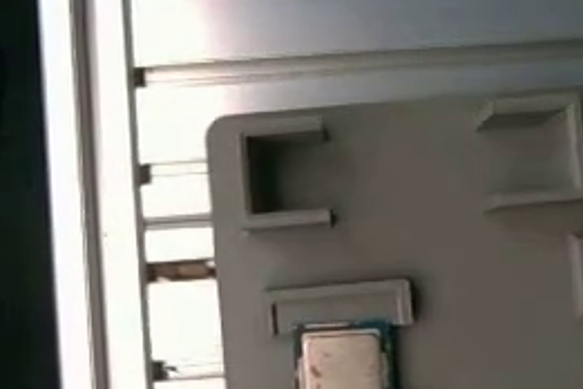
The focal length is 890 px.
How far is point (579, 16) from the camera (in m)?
0.366
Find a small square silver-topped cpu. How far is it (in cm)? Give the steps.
Position in the image: (345, 358)
Edges: (298, 372), (387, 372)
Apparent size = 387 − 298 = 89 px
True size ≈ 3.4 cm
Distance from the camera = focal length × true size ÷ apparent size = 890 × 3.4 ÷ 89 = 34.0 cm
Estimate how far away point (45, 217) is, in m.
1.194
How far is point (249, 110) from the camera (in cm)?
36.2
